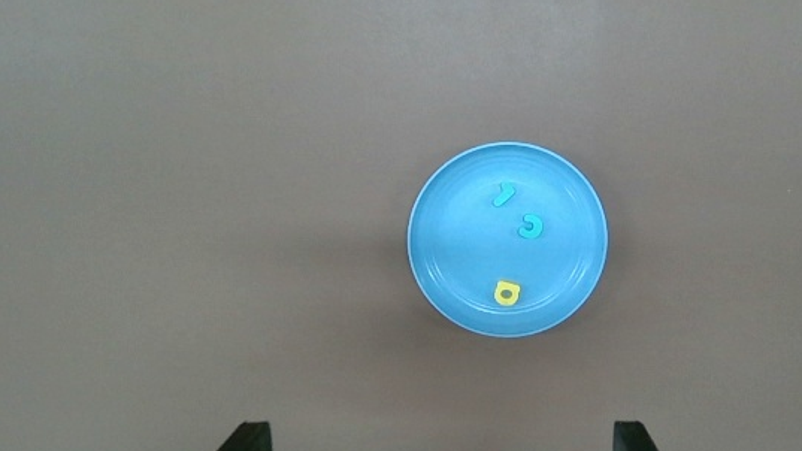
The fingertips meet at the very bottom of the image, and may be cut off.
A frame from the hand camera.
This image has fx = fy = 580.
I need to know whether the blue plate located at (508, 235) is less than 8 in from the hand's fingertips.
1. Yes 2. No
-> 2
